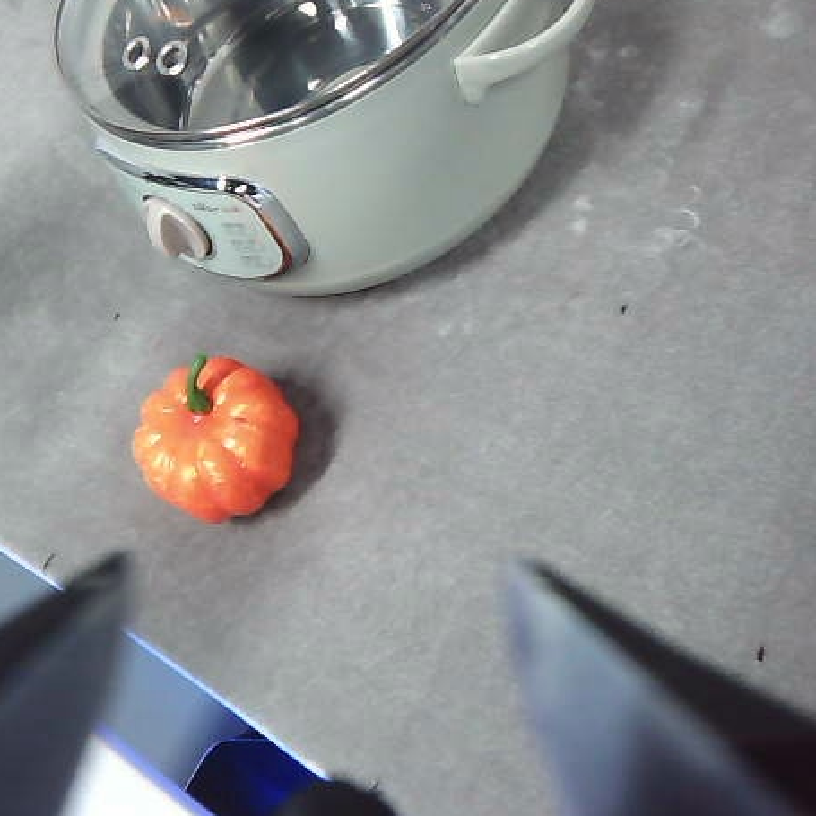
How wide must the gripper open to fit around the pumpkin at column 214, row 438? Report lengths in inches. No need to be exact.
Roughly 3 inches.
